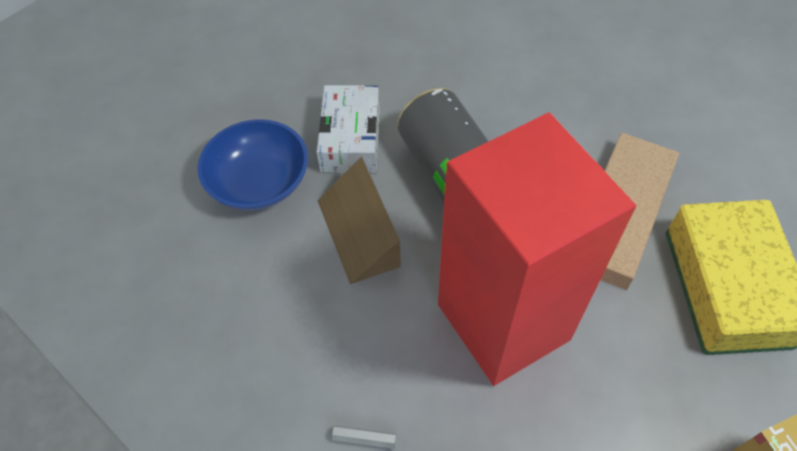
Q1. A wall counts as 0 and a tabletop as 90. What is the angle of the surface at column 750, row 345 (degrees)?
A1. 1

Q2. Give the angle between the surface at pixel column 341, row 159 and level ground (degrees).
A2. 90

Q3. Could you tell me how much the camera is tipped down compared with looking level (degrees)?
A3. 58

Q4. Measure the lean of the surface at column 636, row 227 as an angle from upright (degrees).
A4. 90

